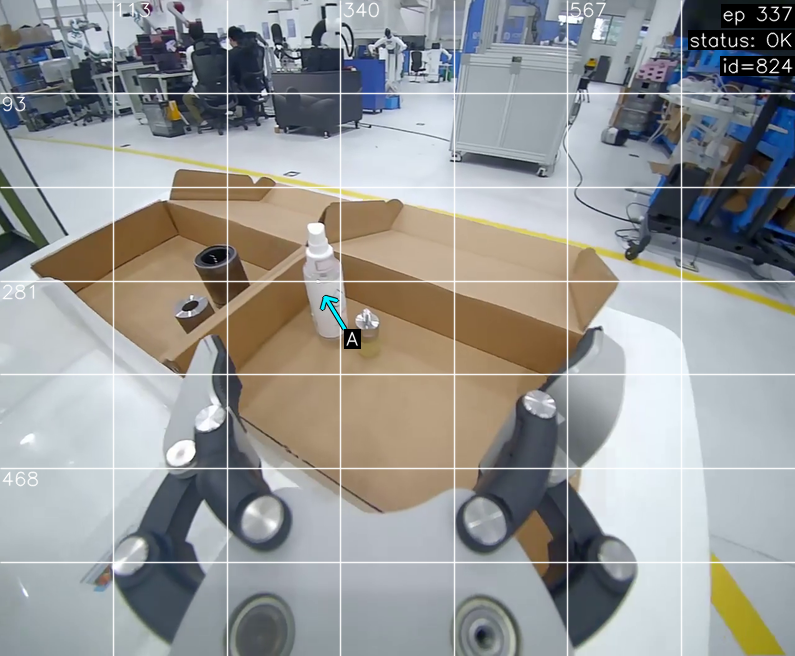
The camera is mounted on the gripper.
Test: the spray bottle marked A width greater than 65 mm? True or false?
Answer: False.
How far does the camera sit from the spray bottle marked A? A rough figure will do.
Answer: The depth at the spray bottle marked A is 313 mm.
